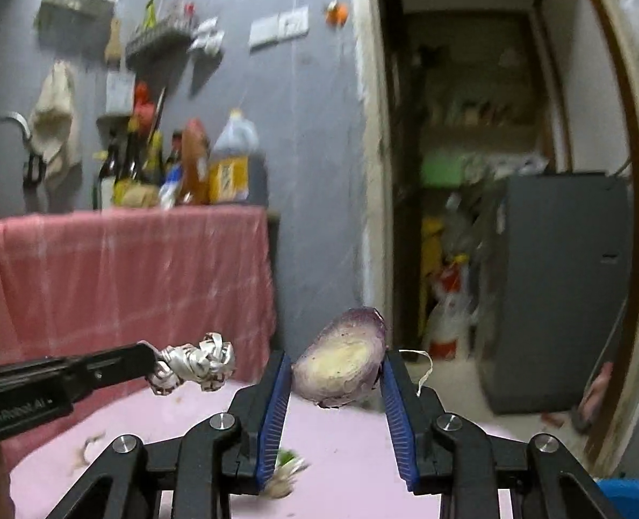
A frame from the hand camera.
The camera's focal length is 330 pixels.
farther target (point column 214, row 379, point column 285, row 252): point column 285, row 252
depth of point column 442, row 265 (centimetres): 157
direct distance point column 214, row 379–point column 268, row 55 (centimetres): 83
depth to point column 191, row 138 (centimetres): 69
